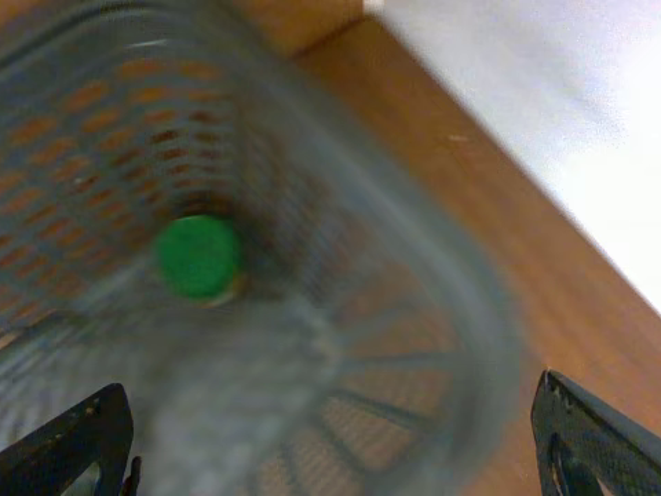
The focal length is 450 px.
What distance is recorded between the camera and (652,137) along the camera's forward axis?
414 millimetres

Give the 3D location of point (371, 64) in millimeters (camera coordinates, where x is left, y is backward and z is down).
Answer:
(-52, -579, -238)

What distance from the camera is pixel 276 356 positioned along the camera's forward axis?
1.402ft

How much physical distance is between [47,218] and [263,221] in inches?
6.46

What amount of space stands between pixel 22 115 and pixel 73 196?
0.080 meters

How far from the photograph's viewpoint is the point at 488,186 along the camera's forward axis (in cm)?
54.5

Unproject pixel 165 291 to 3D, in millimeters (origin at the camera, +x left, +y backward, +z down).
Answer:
(162, -436, 43)

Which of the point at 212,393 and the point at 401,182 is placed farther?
the point at 212,393

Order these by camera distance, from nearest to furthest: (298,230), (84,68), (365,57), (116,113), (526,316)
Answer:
1. (84,68)
2. (116,113)
3. (298,230)
4. (526,316)
5. (365,57)

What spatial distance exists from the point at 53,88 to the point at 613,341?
0.573m

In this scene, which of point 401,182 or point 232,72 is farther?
point 232,72

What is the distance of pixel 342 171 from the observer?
9.03 inches

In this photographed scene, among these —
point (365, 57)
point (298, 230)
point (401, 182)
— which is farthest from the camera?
point (365, 57)

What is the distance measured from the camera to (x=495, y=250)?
1.712 ft

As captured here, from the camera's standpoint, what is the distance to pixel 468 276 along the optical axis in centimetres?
21.1

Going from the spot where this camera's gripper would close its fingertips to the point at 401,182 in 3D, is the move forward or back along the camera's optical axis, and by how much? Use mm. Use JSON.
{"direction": "forward", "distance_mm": 127}

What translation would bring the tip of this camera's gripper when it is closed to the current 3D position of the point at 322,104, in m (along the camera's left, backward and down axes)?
(0.001, -0.139, -0.109)

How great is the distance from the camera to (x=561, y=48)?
43.5 cm

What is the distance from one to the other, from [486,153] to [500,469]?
35.8cm

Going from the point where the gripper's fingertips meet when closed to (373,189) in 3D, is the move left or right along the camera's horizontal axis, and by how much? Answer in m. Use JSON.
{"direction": "right", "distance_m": 0.024}

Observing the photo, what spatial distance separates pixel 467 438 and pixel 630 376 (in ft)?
1.297

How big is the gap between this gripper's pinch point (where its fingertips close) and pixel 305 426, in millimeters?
339

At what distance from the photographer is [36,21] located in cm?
22.6

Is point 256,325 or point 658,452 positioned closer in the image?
point 658,452

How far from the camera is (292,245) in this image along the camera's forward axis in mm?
371

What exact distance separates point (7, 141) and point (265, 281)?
0.825 feet

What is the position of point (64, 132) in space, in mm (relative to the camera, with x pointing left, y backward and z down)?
(162, -267, -70)
